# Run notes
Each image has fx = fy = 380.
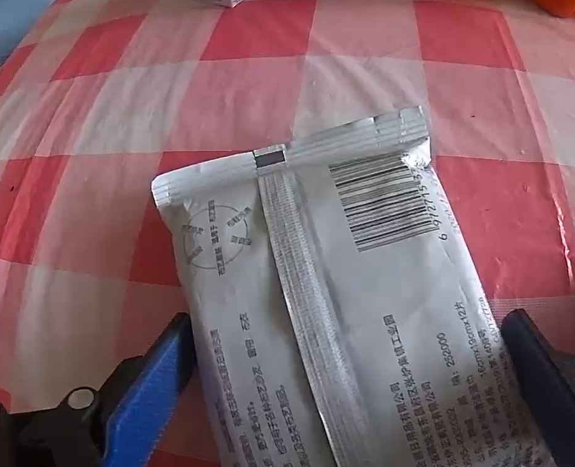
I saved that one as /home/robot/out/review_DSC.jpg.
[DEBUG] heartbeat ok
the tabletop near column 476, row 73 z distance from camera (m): 0.15
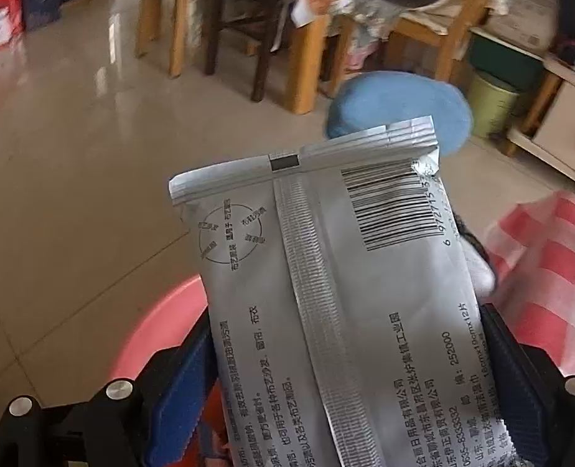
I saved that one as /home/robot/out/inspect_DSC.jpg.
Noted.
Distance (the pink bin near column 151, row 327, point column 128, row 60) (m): 1.75
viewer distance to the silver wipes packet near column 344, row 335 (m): 0.10
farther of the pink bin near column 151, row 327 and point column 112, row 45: point column 112, row 45
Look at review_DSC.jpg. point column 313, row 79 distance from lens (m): 0.16
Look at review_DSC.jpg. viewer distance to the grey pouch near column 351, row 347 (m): 0.09
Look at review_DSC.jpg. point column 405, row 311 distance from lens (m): 0.09
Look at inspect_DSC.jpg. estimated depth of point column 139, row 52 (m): 1.60
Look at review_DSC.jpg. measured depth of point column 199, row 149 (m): 0.15
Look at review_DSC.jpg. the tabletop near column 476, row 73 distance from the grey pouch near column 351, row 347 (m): 0.14
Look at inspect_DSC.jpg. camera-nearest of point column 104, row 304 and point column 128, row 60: point column 104, row 304
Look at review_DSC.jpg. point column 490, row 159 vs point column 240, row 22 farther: point column 240, row 22
